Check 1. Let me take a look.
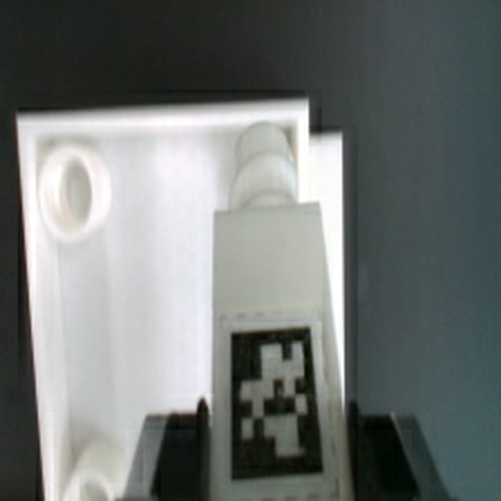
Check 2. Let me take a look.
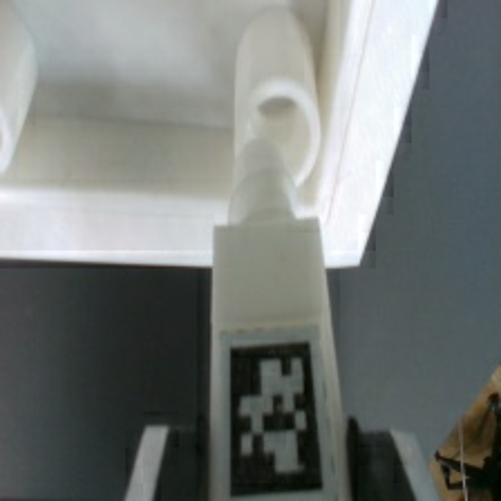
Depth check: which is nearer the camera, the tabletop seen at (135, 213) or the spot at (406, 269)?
the tabletop seen at (135, 213)

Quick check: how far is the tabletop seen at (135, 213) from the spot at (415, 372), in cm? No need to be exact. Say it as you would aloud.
twenty-three centimetres

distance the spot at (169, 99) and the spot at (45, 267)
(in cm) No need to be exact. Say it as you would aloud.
eleven centimetres

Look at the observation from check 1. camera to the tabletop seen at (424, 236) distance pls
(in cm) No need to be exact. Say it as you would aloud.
twenty-five centimetres

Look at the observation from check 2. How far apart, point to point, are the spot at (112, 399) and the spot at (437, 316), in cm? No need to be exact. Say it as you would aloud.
twenty-five centimetres

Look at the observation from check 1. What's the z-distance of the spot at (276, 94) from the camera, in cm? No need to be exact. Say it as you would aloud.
twenty-four centimetres

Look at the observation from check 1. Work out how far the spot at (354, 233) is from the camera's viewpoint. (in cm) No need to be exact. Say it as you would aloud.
twenty-five centimetres

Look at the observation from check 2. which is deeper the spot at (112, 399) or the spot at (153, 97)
the spot at (112, 399)

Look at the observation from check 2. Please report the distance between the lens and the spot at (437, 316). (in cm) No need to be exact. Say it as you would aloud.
twenty-five centimetres

